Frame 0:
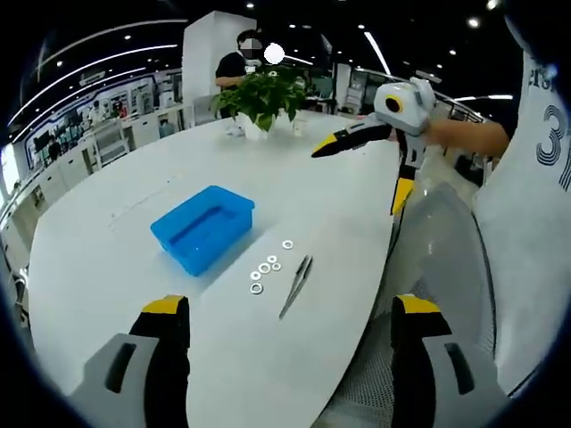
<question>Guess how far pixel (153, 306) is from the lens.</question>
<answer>Pixel (153, 306) sits about 72 millimeters away.</answer>
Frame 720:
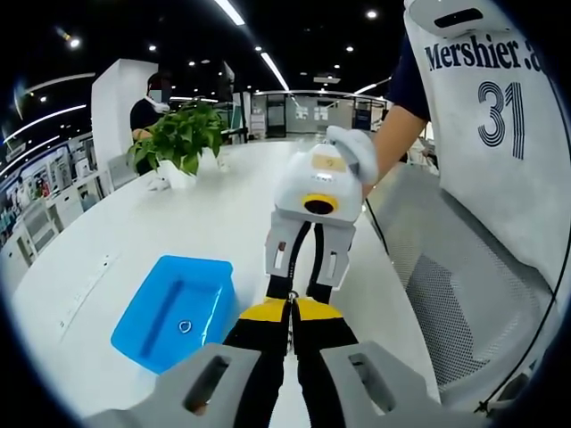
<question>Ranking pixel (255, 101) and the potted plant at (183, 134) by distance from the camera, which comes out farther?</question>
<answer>Pixel (255, 101) sits farther back.</answer>
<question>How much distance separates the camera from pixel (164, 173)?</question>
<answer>Around 616 millimeters.</answer>
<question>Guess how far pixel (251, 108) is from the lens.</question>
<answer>It's about 5299 millimeters away.</answer>
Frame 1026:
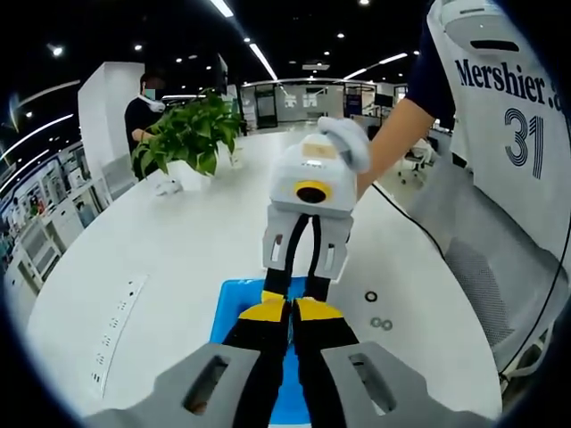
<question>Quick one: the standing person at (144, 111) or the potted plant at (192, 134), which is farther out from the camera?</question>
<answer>The farther one is the standing person.</answer>
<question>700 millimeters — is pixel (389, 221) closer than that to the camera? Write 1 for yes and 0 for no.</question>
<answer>1</answer>
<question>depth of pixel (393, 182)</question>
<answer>Roughly 2273 millimeters.</answer>
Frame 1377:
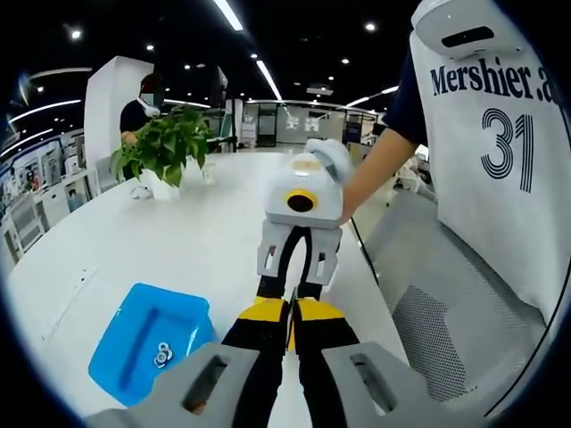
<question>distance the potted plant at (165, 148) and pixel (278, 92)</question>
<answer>Around 5643 millimeters, point to point.</answer>
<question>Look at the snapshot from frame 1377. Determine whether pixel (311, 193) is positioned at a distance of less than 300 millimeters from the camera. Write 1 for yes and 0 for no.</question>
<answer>1</answer>
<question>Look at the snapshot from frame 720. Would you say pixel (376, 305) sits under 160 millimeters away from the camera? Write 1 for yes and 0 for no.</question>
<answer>0</answer>
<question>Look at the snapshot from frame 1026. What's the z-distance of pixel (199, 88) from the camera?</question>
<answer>Approximately 4022 millimeters.</answer>
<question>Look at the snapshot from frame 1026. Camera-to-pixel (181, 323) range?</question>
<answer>Roughly 207 millimeters from the viewpoint.</answer>
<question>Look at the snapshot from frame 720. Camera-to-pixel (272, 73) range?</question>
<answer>Somewhere near 4129 millimeters.</answer>
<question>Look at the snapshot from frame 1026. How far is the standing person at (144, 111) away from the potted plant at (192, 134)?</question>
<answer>Approximately 979 millimeters.</answer>
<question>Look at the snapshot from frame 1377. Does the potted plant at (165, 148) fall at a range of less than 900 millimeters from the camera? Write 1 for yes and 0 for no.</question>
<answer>1</answer>
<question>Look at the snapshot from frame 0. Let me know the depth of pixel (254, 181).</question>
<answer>It's roughly 495 millimeters from the lens.</answer>
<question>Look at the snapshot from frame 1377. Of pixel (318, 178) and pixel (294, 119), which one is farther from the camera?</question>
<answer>Pixel (294, 119) is farther.</answer>
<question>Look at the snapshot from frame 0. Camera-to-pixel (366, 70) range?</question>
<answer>Close to 4235 millimeters.</answer>
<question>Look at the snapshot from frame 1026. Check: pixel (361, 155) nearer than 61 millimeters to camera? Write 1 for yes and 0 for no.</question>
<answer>0</answer>
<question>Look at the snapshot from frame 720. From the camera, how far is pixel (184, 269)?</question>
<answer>Maybe 241 millimeters.</answer>
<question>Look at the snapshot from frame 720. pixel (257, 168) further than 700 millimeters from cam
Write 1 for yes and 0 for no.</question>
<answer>1</answer>
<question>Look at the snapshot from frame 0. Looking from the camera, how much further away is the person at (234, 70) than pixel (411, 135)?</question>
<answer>About 928 millimeters.</answer>
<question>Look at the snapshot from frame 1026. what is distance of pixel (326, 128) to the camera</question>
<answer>About 153 millimeters from the camera.</answer>
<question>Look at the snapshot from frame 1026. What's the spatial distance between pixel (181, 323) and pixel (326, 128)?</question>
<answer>Somewhere around 306 millimeters.</answer>
